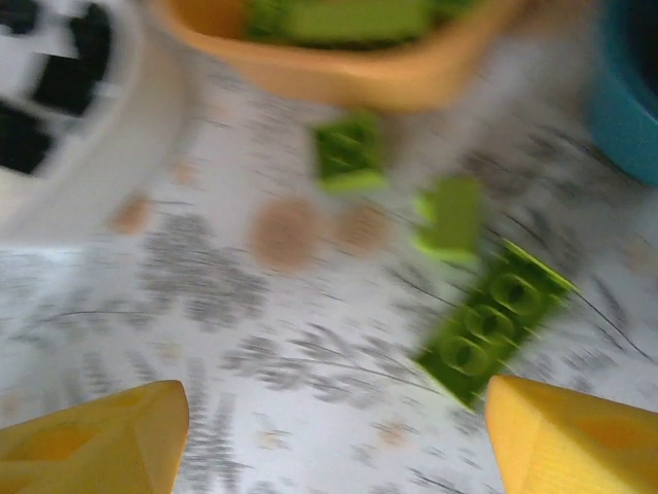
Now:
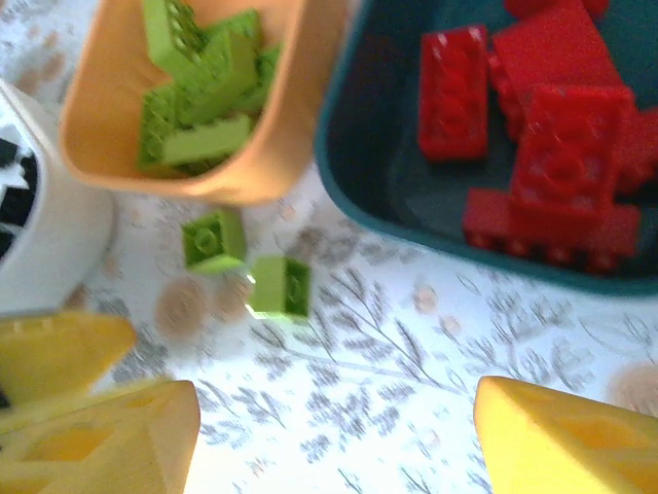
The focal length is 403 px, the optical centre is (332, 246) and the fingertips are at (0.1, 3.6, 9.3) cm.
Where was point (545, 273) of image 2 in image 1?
out of view
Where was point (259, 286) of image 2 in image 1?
[441, 217]
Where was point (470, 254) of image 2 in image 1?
out of view
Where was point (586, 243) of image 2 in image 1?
out of view
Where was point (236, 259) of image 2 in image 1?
[382, 178]
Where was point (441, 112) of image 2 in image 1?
out of view
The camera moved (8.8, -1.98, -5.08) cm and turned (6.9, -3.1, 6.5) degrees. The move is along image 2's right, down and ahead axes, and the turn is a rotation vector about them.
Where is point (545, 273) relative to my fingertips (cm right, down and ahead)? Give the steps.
Match in image 1: out of view, so can't triangulate
Estimated depth ~ 12.9 cm
Right of the camera = (x - centre x) * depth / focal length = (545 - 332) * 12.9 / 403 = 6.8 cm
Down from the camera = (y - centre y) * depth / focal length = (273 - 246) * 12.9 / 403 = 0.9 cm
Offset = (right, down, depth) - fingertips = (6.8, 0.9, 12.9) - (0.1, 3.6, 9.3) = (6.7, -2.7, 3.6) cm
If I closed now, would that point be between the fingertips? no
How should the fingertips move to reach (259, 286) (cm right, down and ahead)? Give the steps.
Match in image 1: (441, 217)
Lens distortion: small
Corrected for the turn = (441, 217) rotated by (-6.9, 3.1, -6.5) degrees = (463, 252)
Disparity in x = 463 - 259 = 204 px
Pixels from centre = 463 - 332 = 131 px
Depth = (focal length * move right - pixels from centre * move ahead) / disparity = (403 * 8.8 - 131 * (-5.08)) / 204 = (3546.4 - (-665.48)) / 204 = 4211.88 / 204 = 20.6 cm
Right of the camera = (x - centre x) * depth / focal length = (259 - 332) * 20.6 / 403 = -3.7 cm
Down from the camera = (y - centre y) * depth / focal length = (286 - 246) * 20.6 / 403 = 2.0 cm
Offset = (right, down, depth) - fingertips = (-3.7, 2.0, 20.6) - (0.1, 3.6, 9.3) = (-3.8, -1.6, 11.3) cm
If I closed now, would that point be between the fingertips? no
